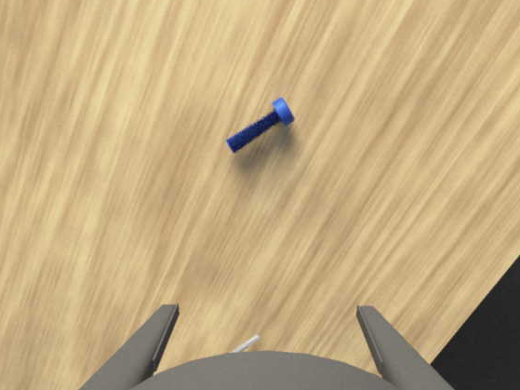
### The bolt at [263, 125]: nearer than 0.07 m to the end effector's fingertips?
No.

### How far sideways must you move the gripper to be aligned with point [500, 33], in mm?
Probably 129 mm right.

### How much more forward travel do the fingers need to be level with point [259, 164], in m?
Around 0.106 m to go.

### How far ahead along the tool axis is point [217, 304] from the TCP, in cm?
10.5 cm along the approach axis.

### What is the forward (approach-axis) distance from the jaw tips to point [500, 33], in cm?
That'd be 11.1 cm.

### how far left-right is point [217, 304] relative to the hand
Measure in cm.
That's 3.7 cm left.

